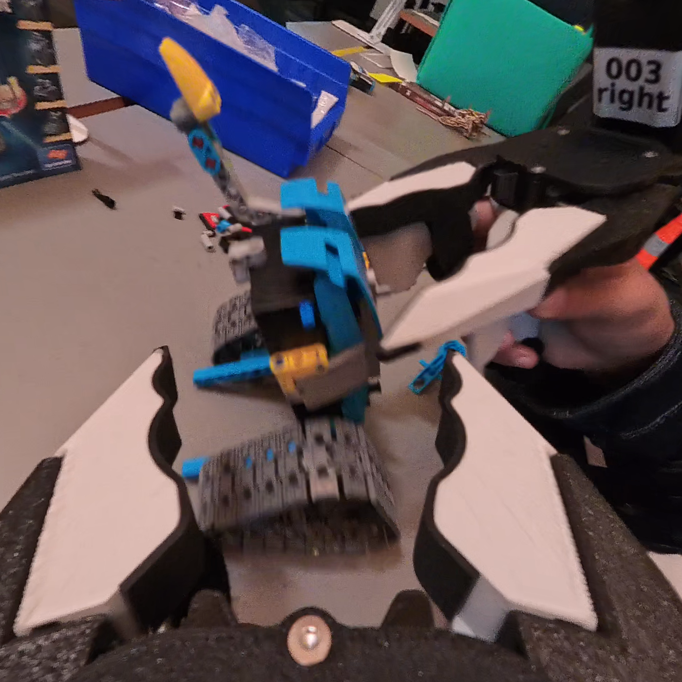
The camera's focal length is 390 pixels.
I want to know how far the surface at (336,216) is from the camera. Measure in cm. That's 15.6 centimetres.
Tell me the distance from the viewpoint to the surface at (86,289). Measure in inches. I'd estimate 11.0 inches.
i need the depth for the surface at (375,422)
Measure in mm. 303 millimetres or so.
